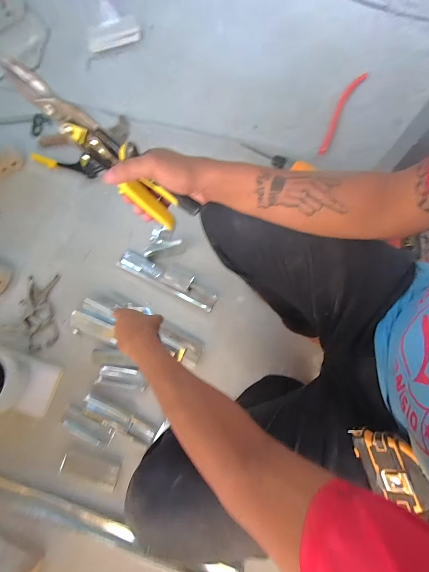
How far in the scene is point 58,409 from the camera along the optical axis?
669 millimetres

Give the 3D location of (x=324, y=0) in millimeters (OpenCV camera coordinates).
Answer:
(426, -1103, 965)

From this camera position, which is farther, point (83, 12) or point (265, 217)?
point (83, 12)

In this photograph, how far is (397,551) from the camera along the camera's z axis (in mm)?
144

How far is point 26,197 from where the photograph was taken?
0.782 metres

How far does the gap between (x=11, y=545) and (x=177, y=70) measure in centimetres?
152.0

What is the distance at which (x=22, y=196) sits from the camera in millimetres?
782

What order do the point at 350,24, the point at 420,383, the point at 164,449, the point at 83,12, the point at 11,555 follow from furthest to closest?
the point at 350,24
the point at 83,12
the point at 11,555
the point at 164,449
the point at 420,383

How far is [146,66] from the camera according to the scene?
0.988m

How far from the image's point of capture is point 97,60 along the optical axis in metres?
0.931

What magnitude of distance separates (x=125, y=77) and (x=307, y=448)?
51.87 inches

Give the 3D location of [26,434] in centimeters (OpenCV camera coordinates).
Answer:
(-46.6, 36.6, 64.4)

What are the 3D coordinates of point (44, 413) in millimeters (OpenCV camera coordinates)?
(-431, 322, 658)

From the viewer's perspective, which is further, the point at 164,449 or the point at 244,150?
the point at 244,150

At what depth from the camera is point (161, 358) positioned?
14.65 inches

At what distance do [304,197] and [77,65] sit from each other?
3.675 feet

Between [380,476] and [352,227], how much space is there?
0.299m

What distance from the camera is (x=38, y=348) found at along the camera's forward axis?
2.347 ft

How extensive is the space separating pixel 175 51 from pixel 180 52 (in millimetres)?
22

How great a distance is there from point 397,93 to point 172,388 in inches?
46.87

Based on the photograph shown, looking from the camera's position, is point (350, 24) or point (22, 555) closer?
point (22, 555)

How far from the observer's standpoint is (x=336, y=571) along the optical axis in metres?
0.145

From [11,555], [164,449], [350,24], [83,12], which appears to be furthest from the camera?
[350,24]
